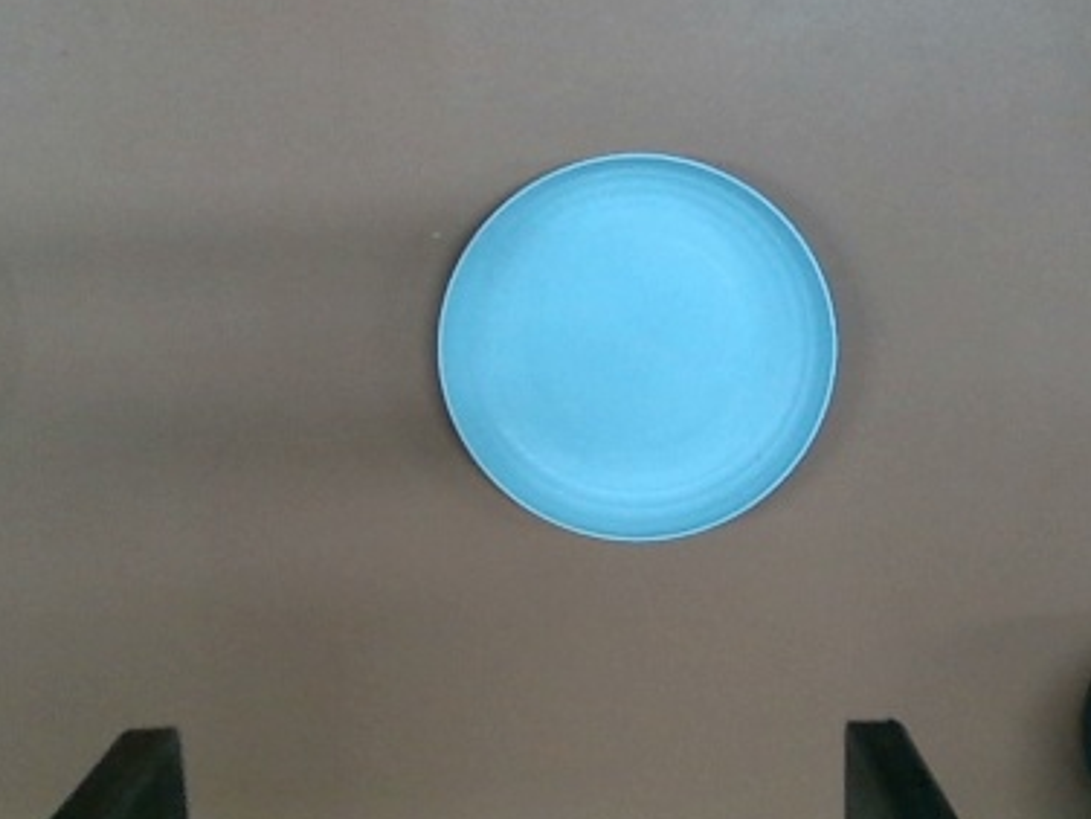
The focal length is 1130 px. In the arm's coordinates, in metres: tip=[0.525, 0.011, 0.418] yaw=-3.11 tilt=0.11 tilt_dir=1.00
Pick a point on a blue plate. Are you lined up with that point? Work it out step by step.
Blue plate: at (639, 326)
Where the gripper would land: (615, 275)
Gap right in the image ≈ 0.012 m
Gap up in the image ≈ -0.026 m
Image right, in the arm's axes = (cos(yaw), sin(yaw)) = (cos(-3.11), sin(-3.11)) = (-1.000, -0.032)
Image up, in the arm's axes = (-sin(yaw), cos(yaw)) = (0.032, -1.000)
Move = gap right × image right + gap up × image up = 0.012 × (-1.000, -0.032) + (-0.026) × (0.032, -1.000) = (-0.013, 0.026) m
Goal = tip + move = (0.525, 0.011) + (-0.013, 0.026) = (0.512, 0.037) m
Length of the move = √((-0.013)² + 0.026²) = 0.029 m
Lined up (within 0.02 m)? 0.029 ≥ 0.02, so no
